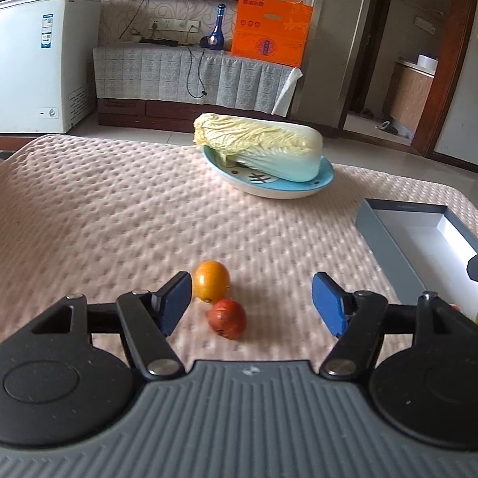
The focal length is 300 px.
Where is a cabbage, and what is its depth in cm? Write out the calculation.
Location: (281, 149)
Opposite edges: (194, 136), (320, 156)
Size in pixels = sqrt((320 - 194)**2 + (156 - 136)**2) = 128 px
Actual size ~ 18.8 cm
Distance from the camera = focal length * actual size / size in pixels = 300 * 18.8 / 128 = 44.1 cm
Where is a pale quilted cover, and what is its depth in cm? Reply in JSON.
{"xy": [103, 219], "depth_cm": 31.1}
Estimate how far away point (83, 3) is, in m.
1.210
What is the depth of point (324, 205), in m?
0.424
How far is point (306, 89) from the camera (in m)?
1.998
